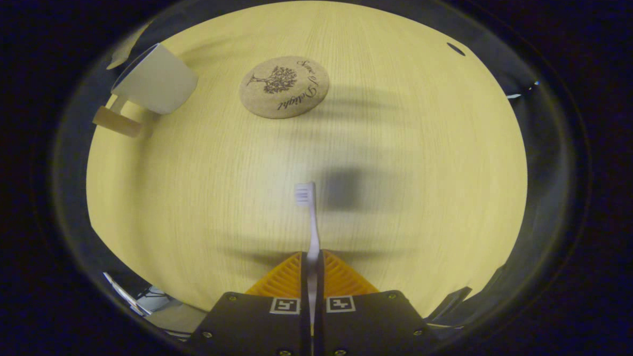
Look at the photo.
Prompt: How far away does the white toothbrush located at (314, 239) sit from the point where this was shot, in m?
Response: about 0.151 m

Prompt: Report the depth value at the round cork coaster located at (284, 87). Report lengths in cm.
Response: about 17.4 cm

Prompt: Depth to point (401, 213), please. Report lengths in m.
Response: about 0.154 m

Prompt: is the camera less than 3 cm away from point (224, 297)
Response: no

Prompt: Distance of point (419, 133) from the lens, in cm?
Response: about 15.8 cm

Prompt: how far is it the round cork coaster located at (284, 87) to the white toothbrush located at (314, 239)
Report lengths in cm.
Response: about 18.5 cm

